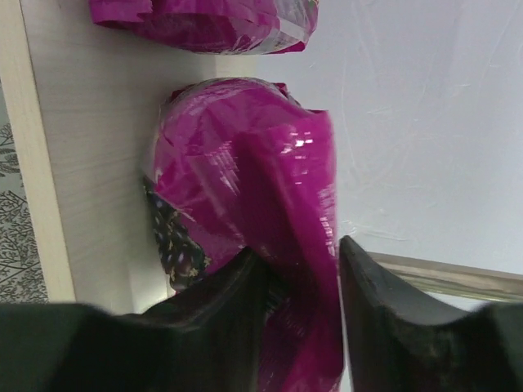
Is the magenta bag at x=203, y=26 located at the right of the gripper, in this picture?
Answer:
no
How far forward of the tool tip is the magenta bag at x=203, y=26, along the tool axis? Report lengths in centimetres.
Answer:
6.4 centimetres
